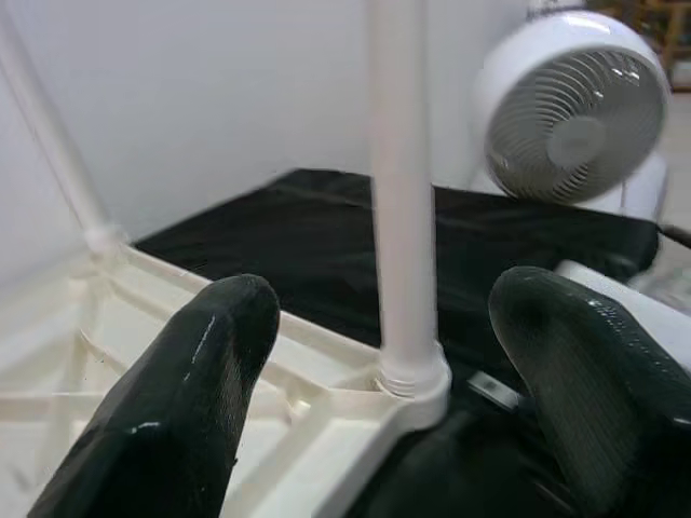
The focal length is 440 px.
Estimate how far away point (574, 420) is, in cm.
7.2
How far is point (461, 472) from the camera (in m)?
0.27
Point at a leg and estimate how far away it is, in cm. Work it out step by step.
Location: (401, 194)
Edge pixels: (374, 215), (433, 213)
Span in the image = sqrt((433 - 374)^2 + (215 - 213)^2) = 59 px
Real span ≈ 3.2 cm
Depth = focal length * real span / span in the image = 440 * 3.2 / 59 = 23.9 cm
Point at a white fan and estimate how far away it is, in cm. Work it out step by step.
Location: (571, 107)
Edge pixels: (474, 90), (664, 123)
Span in the image = sqrt((664 - 474)^2 + (123 - 90)^2) = 193 px
Real span ≈ 24.0 cm
Depth = focal length * real span / span in the image = 440 * 24.0 / 193 = 54.7 cm
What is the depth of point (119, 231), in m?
0.49
